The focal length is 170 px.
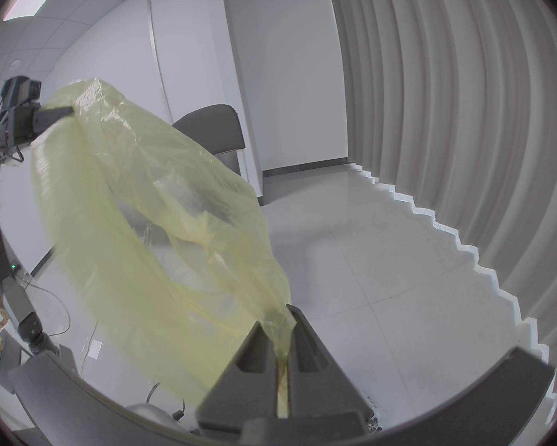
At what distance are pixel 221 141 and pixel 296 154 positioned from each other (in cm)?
147.4

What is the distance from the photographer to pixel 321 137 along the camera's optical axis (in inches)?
72.92

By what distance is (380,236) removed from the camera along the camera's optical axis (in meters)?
0.935

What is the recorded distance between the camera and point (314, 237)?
1.040m

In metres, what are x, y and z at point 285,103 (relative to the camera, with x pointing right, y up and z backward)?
(0.075, 1.310, -1.627)

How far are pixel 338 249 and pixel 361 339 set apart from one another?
496 millimetres

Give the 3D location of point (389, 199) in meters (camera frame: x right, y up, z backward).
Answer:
(0.920, 0.188, -1.239)

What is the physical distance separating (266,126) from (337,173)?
97.4 centimetres

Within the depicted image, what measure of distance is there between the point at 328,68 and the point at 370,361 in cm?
240.8

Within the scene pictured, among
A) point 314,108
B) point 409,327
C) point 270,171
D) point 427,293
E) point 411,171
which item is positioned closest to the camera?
point 409,327

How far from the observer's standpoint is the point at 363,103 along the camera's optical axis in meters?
1.330

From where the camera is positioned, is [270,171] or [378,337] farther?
[270,171]

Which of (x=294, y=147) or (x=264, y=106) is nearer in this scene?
(x=264, y=106)

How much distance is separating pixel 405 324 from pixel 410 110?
1.282m

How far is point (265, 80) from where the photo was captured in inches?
58.17

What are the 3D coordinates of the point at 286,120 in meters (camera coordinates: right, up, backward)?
(0.089, 1.148, -1.730)

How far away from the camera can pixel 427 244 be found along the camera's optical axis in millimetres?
790

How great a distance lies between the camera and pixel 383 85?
942 mm

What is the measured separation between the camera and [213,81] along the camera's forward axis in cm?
140.6

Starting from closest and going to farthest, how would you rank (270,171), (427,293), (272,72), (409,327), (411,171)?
(409,327) < (427,293) < (411,171) < (272,72) < (270,171)

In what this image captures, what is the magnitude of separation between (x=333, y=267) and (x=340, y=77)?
2.024 metres

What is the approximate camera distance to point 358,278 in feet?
2.433

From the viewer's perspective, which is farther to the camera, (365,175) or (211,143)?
(365,175)
